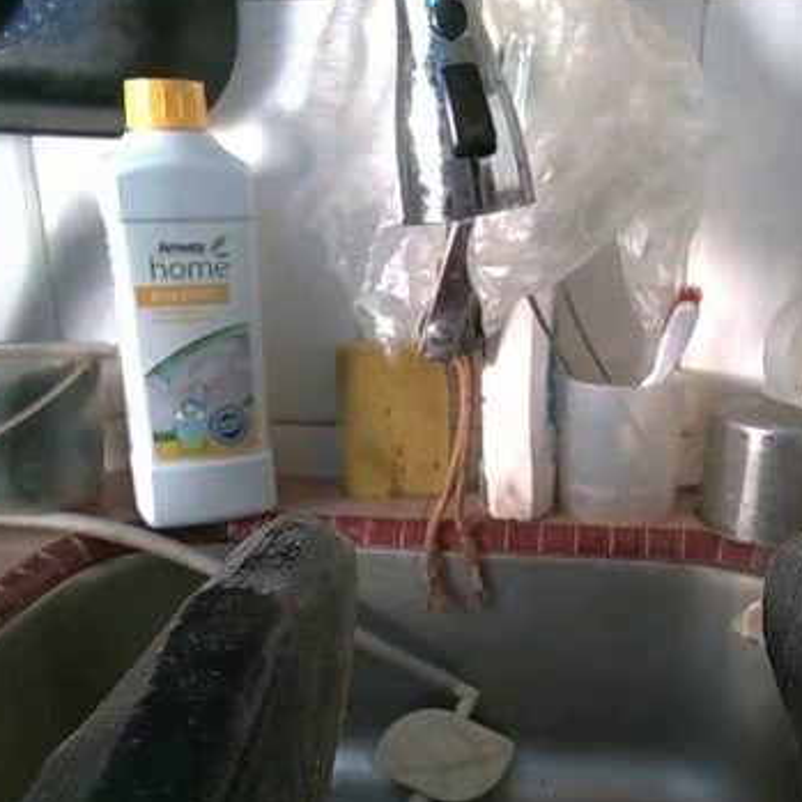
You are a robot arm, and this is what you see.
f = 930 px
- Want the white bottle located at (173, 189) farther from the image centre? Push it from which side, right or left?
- right
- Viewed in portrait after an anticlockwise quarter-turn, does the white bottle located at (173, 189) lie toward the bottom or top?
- bottom
